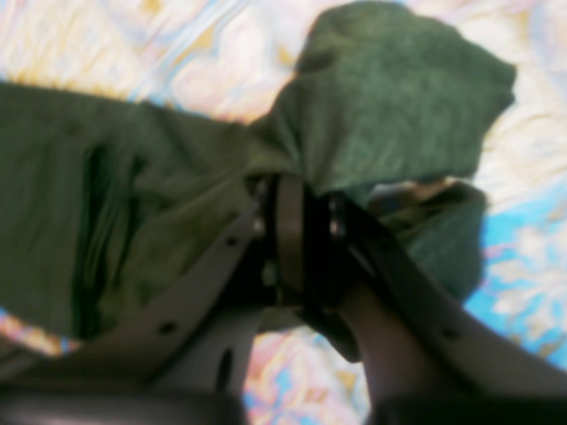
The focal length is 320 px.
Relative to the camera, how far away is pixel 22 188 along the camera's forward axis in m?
0.218

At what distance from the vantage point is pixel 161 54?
198mm

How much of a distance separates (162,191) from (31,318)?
0.137 m

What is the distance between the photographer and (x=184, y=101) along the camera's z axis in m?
0.198

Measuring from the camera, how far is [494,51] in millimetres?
149

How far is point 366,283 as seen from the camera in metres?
0.076

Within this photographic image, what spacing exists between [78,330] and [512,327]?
0.260 meters

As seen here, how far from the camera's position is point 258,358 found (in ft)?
0.689

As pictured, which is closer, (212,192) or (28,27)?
(212,192)

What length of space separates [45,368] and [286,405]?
19.3cm

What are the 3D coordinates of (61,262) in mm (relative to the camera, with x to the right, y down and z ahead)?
(-140, 32, 215)

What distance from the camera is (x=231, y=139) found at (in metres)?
0.181

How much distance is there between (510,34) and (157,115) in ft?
0.630

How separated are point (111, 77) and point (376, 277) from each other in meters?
0.212

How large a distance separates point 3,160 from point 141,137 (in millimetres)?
103

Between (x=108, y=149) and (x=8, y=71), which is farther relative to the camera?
(x=8, y=71)

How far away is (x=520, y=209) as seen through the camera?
0.155 meters

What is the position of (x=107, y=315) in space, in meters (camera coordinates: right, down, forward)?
(-0.109, 0.064, 0.209)

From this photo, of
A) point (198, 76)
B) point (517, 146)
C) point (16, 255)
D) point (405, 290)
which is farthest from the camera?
point (16, 255)

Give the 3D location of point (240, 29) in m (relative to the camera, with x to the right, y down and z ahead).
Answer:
(-0.023, -0.102, 0.182)

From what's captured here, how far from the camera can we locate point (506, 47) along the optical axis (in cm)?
14.7

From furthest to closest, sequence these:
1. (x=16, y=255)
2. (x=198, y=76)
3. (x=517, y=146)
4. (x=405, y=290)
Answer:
(x=16, y=255) → (x=198, y=76) → (x=517, y=146) → (x=405, y=290)
